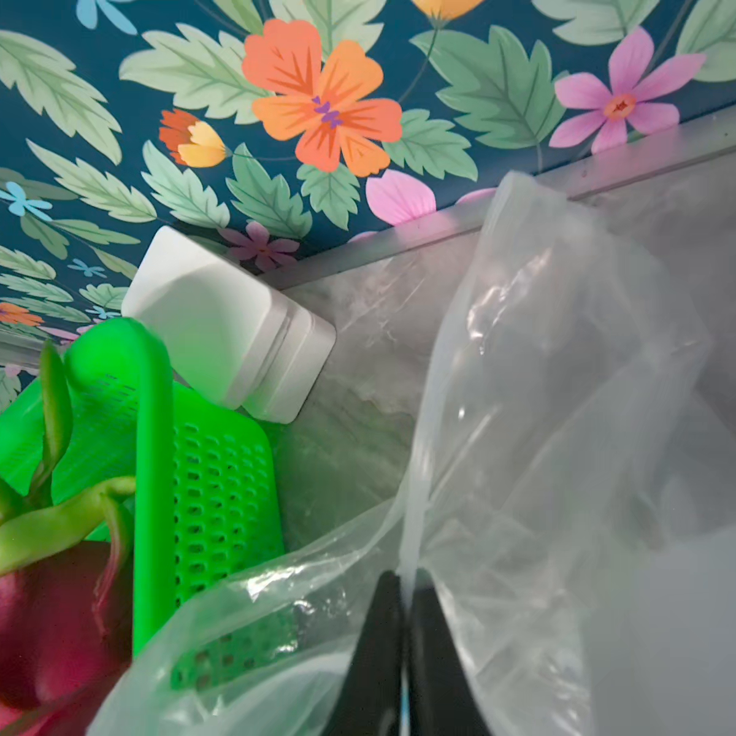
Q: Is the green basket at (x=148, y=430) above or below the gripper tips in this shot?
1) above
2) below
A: 1
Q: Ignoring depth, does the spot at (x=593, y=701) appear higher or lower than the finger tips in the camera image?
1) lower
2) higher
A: 1
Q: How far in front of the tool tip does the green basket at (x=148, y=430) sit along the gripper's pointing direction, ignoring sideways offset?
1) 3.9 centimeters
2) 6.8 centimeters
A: 2
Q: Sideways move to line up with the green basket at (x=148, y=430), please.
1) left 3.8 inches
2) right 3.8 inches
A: 1
